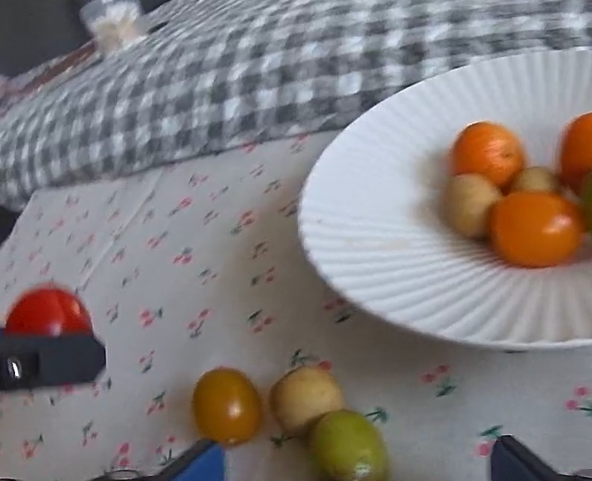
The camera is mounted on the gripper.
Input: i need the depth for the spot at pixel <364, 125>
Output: Approximately 29.8 cm
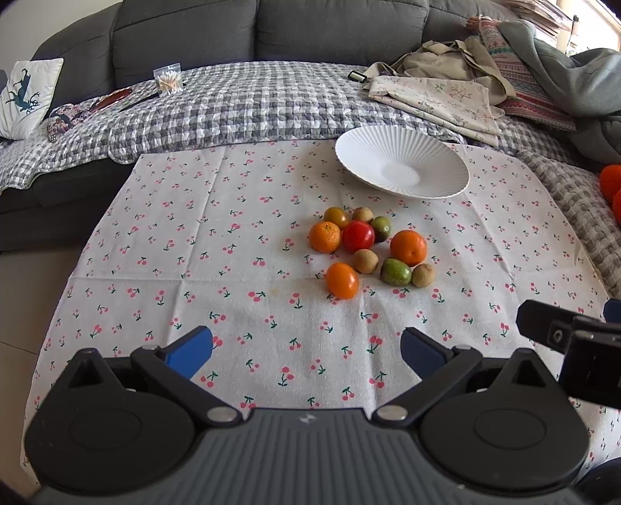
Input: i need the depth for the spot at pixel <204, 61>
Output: Approximately 77.7 cm
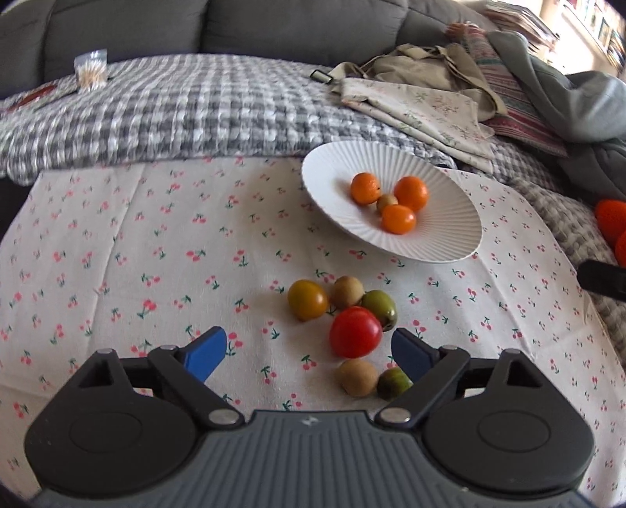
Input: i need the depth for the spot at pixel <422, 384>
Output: Approximately 7.3 cm
